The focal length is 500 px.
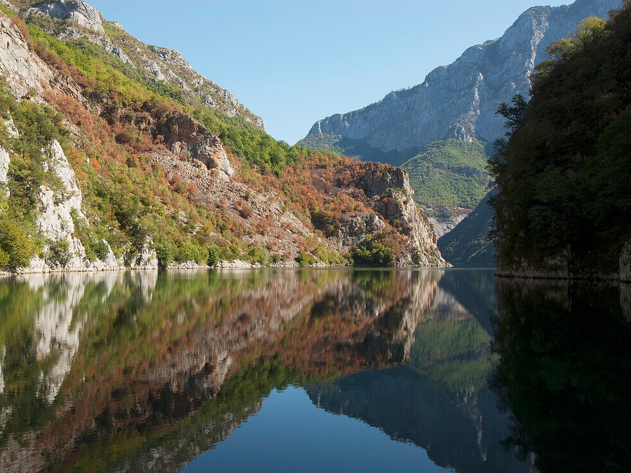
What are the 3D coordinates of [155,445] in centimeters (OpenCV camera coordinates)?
(-219, 286, 677)

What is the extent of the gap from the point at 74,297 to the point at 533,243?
38486 millimetres

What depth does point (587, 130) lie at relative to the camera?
44.2 meters

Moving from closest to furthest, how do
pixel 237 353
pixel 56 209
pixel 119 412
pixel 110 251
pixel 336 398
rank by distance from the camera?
pixel 119 412 < pixel 336 398 < pixel 237 353 < pixel 56 209 < pixel 110 251

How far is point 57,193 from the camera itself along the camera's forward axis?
55.8 m

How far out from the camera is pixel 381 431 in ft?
27.1

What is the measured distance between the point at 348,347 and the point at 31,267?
150 ft

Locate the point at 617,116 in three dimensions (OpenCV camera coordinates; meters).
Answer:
(21.72, -8.62, 36.21)

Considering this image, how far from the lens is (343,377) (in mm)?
10934

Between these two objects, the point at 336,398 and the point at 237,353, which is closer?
the point at 336,398

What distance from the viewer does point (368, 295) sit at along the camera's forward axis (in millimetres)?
31642

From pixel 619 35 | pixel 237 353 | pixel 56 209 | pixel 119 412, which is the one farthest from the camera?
pixel 56 209

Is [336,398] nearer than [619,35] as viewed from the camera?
Yes

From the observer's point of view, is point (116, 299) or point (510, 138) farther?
point (510, 138)

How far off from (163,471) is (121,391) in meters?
3.14

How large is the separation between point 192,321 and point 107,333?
3.70 meters

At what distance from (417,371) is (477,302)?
18.4 m

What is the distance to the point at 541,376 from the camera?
412 inches

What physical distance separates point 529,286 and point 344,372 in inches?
1250

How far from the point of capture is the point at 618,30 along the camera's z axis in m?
45.2

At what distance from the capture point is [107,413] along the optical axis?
25.4ft

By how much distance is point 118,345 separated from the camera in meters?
12.9

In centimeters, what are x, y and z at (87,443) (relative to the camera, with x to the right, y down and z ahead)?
(-304, 276, 657)
